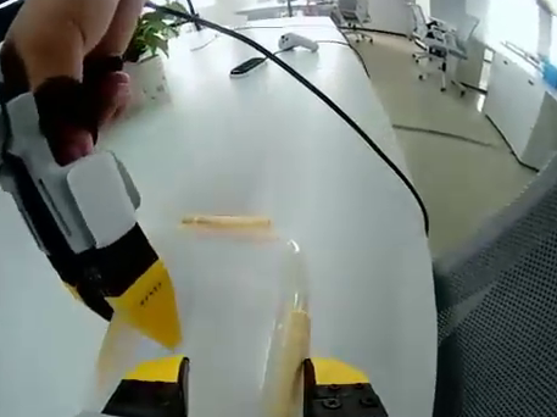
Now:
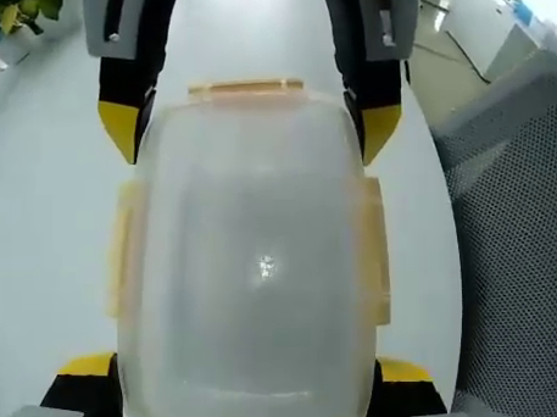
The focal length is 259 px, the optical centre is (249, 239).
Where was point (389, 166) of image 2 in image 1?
[379, 313]
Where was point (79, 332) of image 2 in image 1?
[85, 398]
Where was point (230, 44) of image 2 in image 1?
[256, 169]
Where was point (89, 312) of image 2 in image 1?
[96, 387]
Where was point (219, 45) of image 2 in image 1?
[246, 169]
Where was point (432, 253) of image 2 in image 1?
[405, 398]
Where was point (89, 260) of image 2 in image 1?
[104, 348]
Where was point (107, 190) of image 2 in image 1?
hidden
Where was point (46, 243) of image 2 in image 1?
[73, 319]
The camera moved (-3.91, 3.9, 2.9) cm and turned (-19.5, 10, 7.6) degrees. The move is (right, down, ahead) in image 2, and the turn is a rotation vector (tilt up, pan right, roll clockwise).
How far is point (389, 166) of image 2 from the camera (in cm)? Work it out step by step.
In image 1: (379, 313)
Lens distortion: too large to triangulate
Estimated depth ≈ 18.2 cm
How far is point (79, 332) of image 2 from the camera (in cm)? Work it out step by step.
In image 1: (85, 398)
Lens distortion: too large to triangulate
Estimated depth ≈ 17.1 cm
